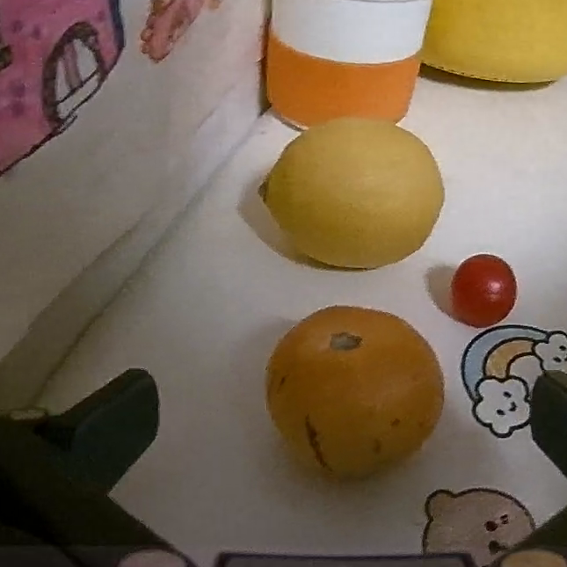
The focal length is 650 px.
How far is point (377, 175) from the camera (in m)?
0.22
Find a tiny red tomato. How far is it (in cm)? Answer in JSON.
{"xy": [481, 287], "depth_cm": 22.1}
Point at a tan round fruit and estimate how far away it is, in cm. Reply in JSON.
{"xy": [354, 386], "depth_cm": 15.4}
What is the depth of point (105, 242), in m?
0.18
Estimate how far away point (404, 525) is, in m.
0.16
